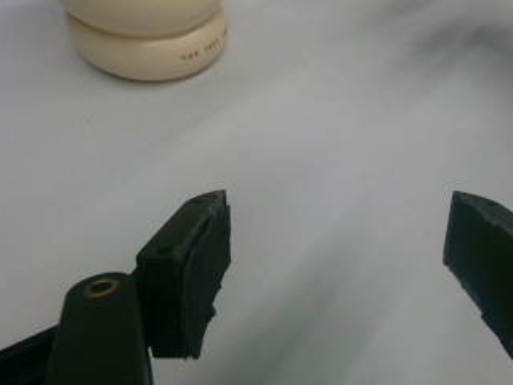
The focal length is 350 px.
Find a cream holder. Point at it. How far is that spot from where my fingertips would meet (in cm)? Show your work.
Where the fingertips would meet: pixel (337, 215), depth ≈ 11.4 cm
Cream holder: pixel (164, 58), depth ≈ 21.3 cm
Forward = object depth - fingertip depth = 21.3 - 11.4 = 9.9 cm
Right of the fingertips ≈ -9.8 cm
Down from the fingertips ≈ -9.0 cm
Total distance = √(forward² + right² + down²) = √(9.9² + (-9.8)² + (-9.0)²) = 16.6 cm
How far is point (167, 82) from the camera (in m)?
0.235
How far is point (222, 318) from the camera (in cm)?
15.7
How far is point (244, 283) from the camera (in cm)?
16.8
